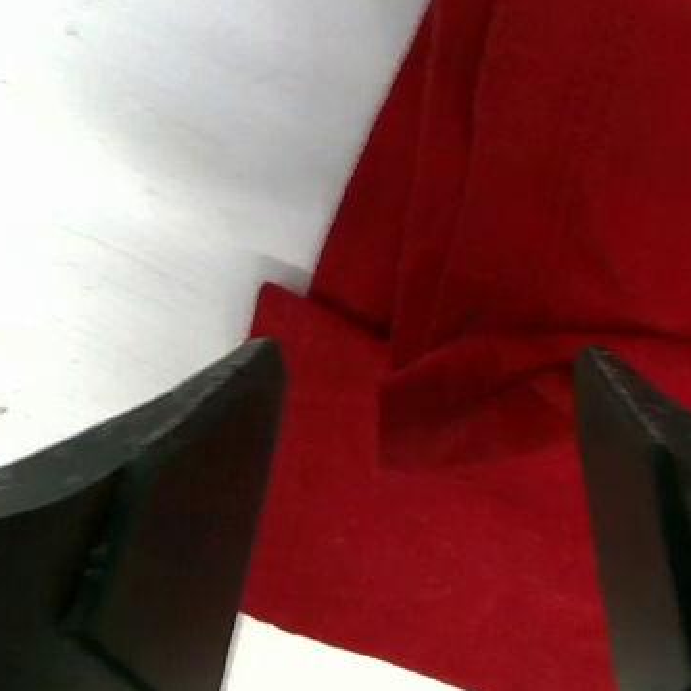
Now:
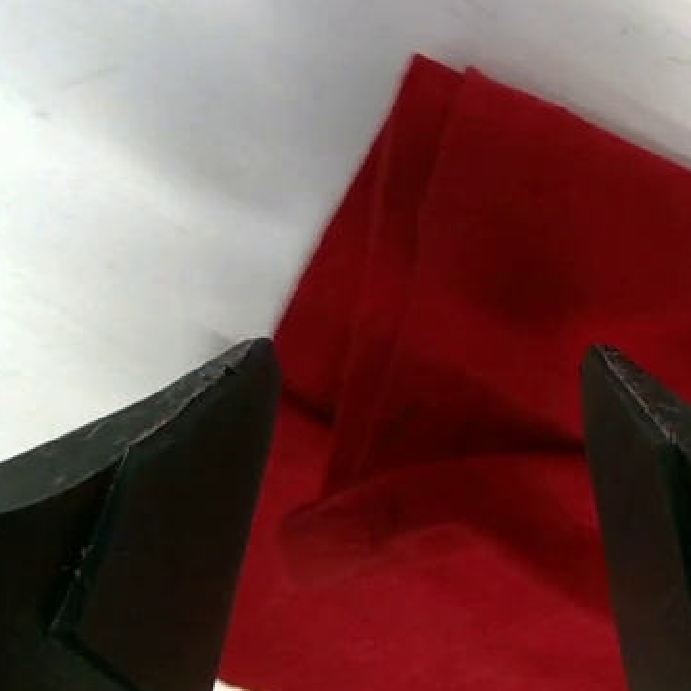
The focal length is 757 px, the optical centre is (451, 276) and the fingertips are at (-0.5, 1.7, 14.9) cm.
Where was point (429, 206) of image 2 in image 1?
[484, 78]
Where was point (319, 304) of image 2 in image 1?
[371, 207]
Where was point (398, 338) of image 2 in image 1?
[454, 234]
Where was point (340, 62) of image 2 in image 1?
out of view
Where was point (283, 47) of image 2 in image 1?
out of view
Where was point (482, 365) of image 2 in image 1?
[546, 254]
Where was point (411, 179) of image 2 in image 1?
[464, 50]
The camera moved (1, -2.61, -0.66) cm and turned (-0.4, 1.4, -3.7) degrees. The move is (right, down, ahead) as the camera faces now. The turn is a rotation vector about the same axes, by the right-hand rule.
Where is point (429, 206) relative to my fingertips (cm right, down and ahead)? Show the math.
Same point in image 1: (484, 78)
Lens distortion: small
Corrected for the turn = (484, 78) rotated by (0.4, -1.4, 3.7) degrees = (478, 74)
Parallax in y = 74 - 206 = -132 px
Pixels from centre = 74 - 276 = -202 px
Depth = (focal length * move down - pixels from centre * move ahead) / parallax = (757 * (-2.61) - (-202) * (-0.66)) / (-132) = (-1975.77 - 133.32) / (-132) = -2109.09 / (-132) = 16.0 cm
Right of the camera = (x - centre x) * depth / focal length = (429 - 451) * 16.0 / 757 = -0.5 cm
Down from the camera = (y - centre y) * depth / focal length = (206 - 276) * 16.0 / 757 = -1.5 cm
Offset = (right, down, depth) - fingertips = (-0.5, -1.5, 16.0) - (-0.5, 1.7, 14.9) = (0.0, -3.2, 1.1) cm
Between the fingers? no
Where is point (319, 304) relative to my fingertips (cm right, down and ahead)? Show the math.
Same point in image 1: (371, 207)
Lens distortion: small
Corrected for the turn = (371, 207) rotated by (0.4, -1.4, 3.7) degrees = (357, 196)
Parallax in y = 196 - 304 = -108 px
Pixels from centre = 196 - 276 = -80 px
Depth = (focal length * move down - pixels from centre * move ahead) / parallax = (757 * (-2.61) - (-80) * (-0.66)) / (-108) = (-1975.77 - 52.8) / (-108) = -2028.57 / (-108) = 18.8 cm
Right of the camera = (x - centre x) * depth / focal length = (319 - 451) * 18.8 / 757 = -3.3 cm
Down from the camera = (y - centre y) * depth / focal length = (304 - 276) * 18.8 / 757 = 0.7 cm
Offset = (right, down, depth) - fingertips = (-3.3, 0.7, 18.8) - (-0.5, 1.7, 14.9) = (-2.8, -1.0, 3.9) cm
Between the fingers? no
